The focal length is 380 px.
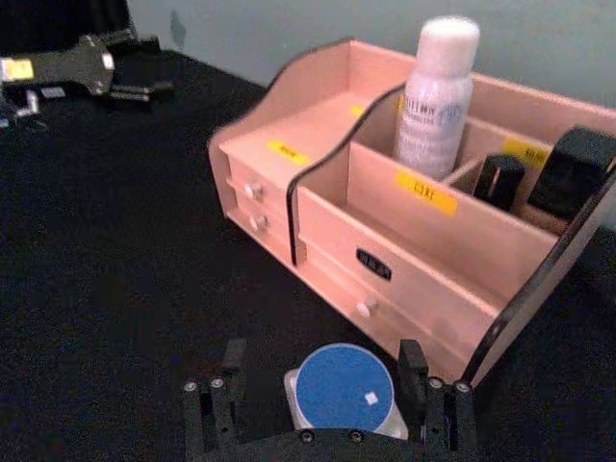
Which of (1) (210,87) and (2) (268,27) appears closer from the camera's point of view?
(2) (268,27)

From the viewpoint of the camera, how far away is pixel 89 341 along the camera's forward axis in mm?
296

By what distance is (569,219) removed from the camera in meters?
0.22

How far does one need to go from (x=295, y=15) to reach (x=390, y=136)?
318 mm

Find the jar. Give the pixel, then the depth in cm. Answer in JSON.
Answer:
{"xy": [344, 387], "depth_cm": 19.4}

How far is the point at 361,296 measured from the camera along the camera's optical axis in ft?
0.97

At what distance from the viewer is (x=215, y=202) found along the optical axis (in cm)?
42.3

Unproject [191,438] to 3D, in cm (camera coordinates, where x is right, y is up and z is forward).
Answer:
(-3.6, -6.4, 11.7)

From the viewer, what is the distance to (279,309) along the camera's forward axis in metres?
0.31

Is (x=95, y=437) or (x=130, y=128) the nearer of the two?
(x=95, y=437)

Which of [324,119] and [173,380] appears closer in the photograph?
[173,380]

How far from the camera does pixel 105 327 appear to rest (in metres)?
0.30

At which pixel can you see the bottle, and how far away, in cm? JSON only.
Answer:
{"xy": [437, 94], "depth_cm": 24.2}

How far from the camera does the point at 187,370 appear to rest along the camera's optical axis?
276mm

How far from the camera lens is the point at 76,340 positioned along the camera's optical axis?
297 mm

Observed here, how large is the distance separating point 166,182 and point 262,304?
22.4 centimetres

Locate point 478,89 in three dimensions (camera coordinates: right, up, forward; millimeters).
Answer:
(145, 118, 315)

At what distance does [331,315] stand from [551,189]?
177mm

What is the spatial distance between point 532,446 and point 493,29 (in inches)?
14.12
